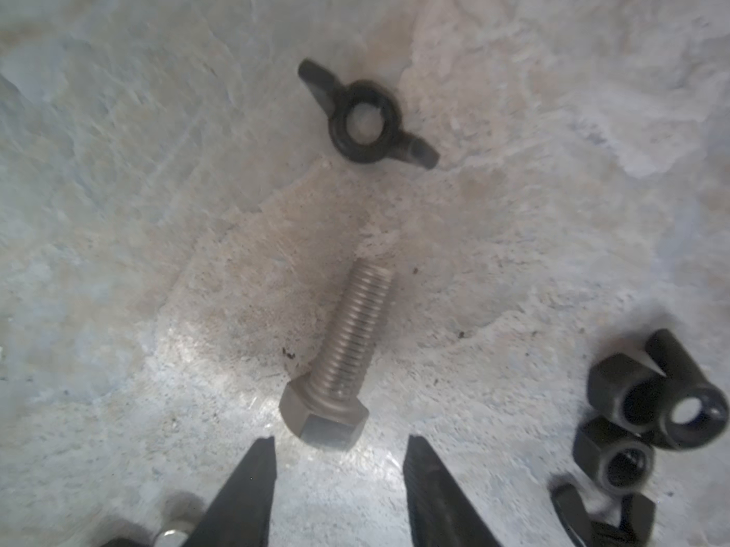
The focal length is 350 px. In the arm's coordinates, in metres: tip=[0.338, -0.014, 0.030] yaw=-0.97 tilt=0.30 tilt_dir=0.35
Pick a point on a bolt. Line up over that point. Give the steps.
Bolt: at (324, 415)
Where the gripper would land: (336, 420)
Gap right in the picture ≈ -0.002 m
Gap up in the picture ≈ 0.002 m
Picture right, in the arm's axes = (cos(yaw), sin(yaw)) = (cos(-0.97), sin(-0.97)) = (0.565, -0.825)
Picture up, in the arm's axes = (-sin(yaw), cos(yaw)) = (0.825, 0.565)
Move = gap right · picture right + gap up · picture up = -0.002 · (0.565, -0.825) + 0.002 · (0.825, 0.565) = (0.001, 0.003) m
New position = tip + move = (0.338, -0.014) + (0.001, 0.003) = (0.339, -0.011) m
Distance to move = √(0.001² + 0.003²) = 0.003 m
Lined up before moving (within 0.02 m)? 0.003 < 0.02, so yes
